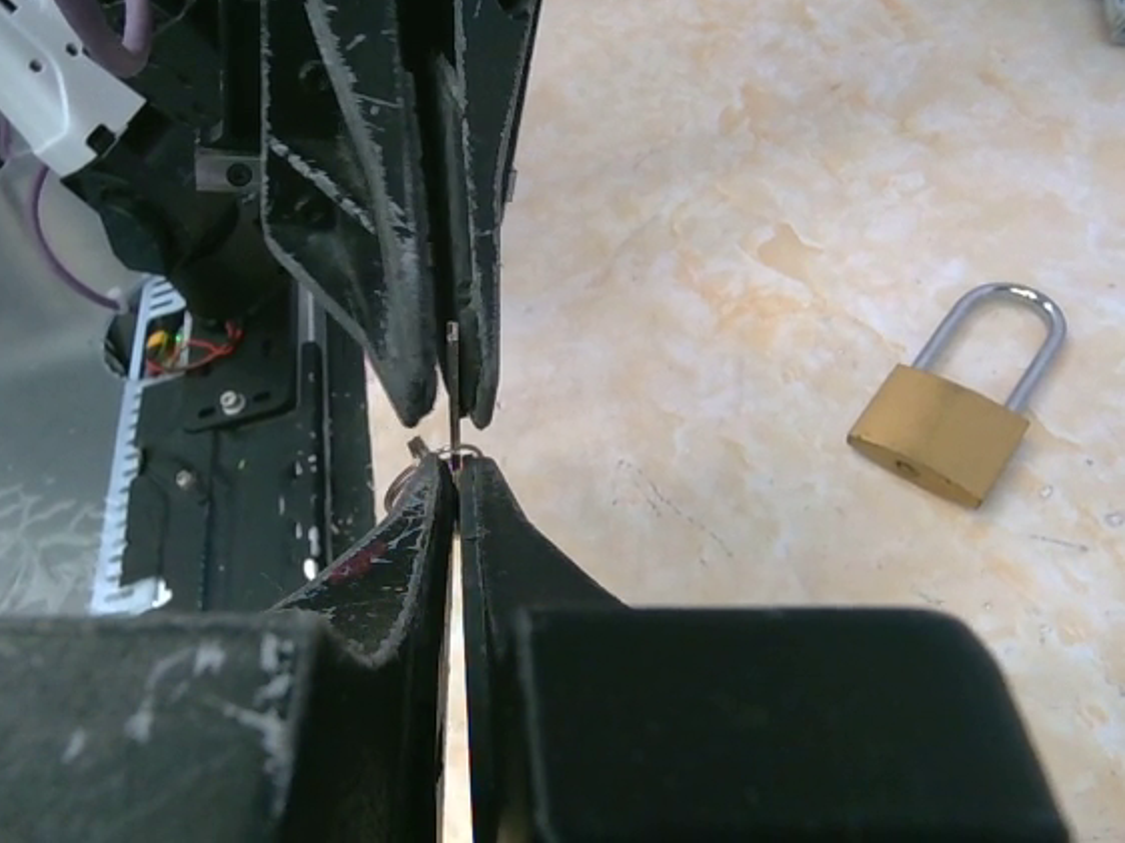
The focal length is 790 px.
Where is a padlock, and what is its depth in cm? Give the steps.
Location: (927, 427)
Opposite edges: (920, 354), (1028, 421)
Size in pixels = sqrt((1028 - 920)**2 + (421 - 354)**2) = 127 px
Actual size ~ 5.3 cm
Depth = focal length * actual size / size in pixels = 790 * 5.3 / 127 = 33.0 cm
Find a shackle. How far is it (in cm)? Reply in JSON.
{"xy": [997, 291], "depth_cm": 37.0}
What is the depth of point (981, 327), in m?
0.367
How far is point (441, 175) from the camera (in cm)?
14.1
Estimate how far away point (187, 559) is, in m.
0.408
